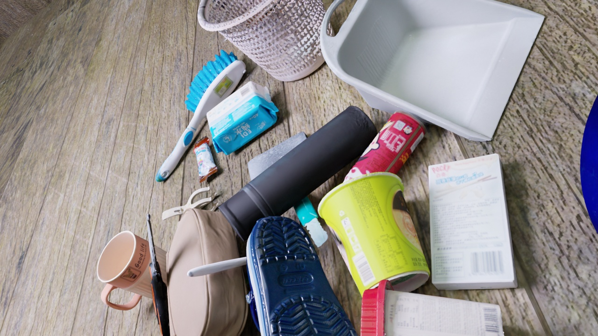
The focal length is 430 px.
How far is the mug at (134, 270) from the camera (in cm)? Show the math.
Edges: (128, 230), (128, 310)
Actual size parallel to the image plane ≈ 12.9 cm
Apparent size = 310 − 230 = 80 px
Distance = focal length × actual size ÷ apparent size = 430 × 12.9 ÷ 80 = 69.3 cm
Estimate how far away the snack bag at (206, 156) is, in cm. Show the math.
Edges: (201, 139), (208, 176)
Actual size parallel to the image plane ≈ 7.5 cm
Apparent size = √((208 − 201)² + (176 − 139)²) = 38 px
Distance = focal length × actual size ÷ apparent size = 430 × 7.5 ÷ 38 = 84.9 cm
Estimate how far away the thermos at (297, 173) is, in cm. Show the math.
Edges: (231, 225), (370, 118)
Actual size parallel to the image plane ≈ 25.4 cm
Apparent size = √((370 − 231)² + (225 − 118)²) = 175 px
Distance = focal length × actual size ÷ apparent size = 430 × 25.4 ÷ 175 = 62.4 cm
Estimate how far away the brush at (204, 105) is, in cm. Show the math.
Edges: (243, 62), (155, 179)
Actual size parallel to the image plane ≈ 31.3 cm
Apparent size = √((243 − 155)² + (179 − 62)²) = 146 px
Distance = focal length × actual size ÷ apparent size = 430 × 31.3 ÷ 146 = 92.2 cm
